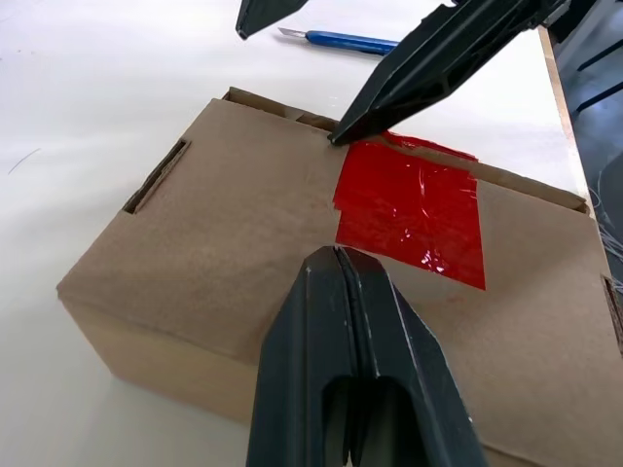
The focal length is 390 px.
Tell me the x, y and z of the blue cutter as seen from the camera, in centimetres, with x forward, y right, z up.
[28.8, 2.4, 14.8]
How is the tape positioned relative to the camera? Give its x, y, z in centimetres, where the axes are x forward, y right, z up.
[12.1, 3.1, 0.8]
